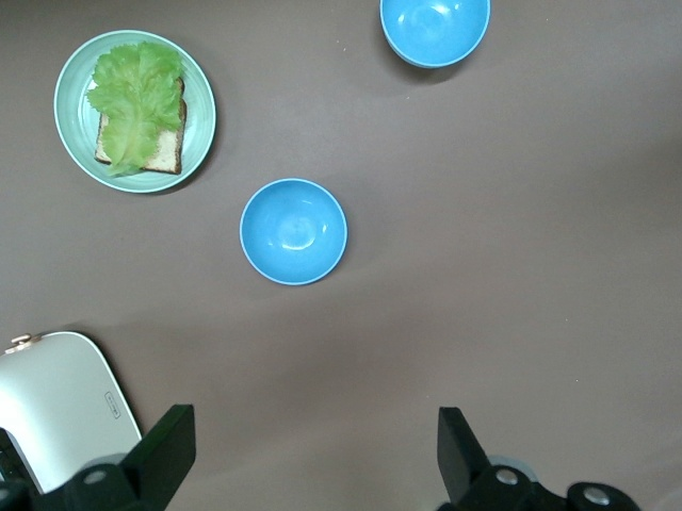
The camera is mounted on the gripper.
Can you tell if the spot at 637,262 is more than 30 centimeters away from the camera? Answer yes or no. Yes
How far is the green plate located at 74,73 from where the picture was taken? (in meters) 0.512 meters
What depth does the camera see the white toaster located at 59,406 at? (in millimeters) 465 millimeters
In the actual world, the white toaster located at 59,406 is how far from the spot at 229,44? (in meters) 0.488 meters
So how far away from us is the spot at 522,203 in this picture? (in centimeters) 58.3 centimeters
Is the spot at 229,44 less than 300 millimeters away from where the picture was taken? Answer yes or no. No
